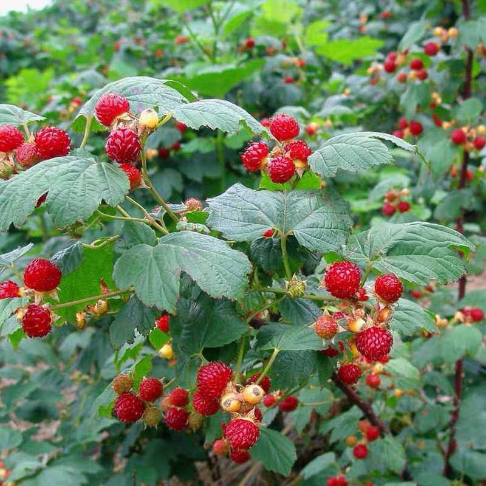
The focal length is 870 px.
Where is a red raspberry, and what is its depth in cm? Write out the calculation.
Location: (374, 342)
Endpoints: (354, 342), (392, 342)
Size in the image = 392 - 354 = 38 px
Physical size ≈ 1.6 cm
Distance from the camera = focal length × physical size / size in the image = 870 × 1.6 / 38 = 36.6 cm
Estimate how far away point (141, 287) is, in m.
0.37
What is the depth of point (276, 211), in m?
0.41
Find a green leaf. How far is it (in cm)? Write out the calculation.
Location: (282, 215)
Endpoints: (211, 209), (350, 221)
Size in the image = √((350 - 211)² + (221 - 209)²) = 140 px
Physical size ≈ 6.6 cm
Distance from the camera = focal length × physical size / size in the image = 870 × 6.6 / 140 = 41.0 cm
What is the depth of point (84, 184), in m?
0.36
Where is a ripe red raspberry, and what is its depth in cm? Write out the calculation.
Location: (213, 379)
Endpoints: (205, 395), (222, 362)
Size in the image = √((222 - 205)² + (395 - 362)²) = 37 px
Physical size ≈ 1.6 cm
Distance from the camera = focal length × physical size / size in the image = 870 × 1.6 / 37 = 37.6 cm
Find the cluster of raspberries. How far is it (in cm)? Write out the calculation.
Location: (280, 153)
Endpoints: (256, 171), (299, 127)
Size in the image = √((299 - 256)² + (171 - 127)²) = 62 px
Physical size ≈ 2.9 cm
Distance from the camera = focal length × physical size / size in the image = 870 × 2.9 / 62 = 40.7 cm
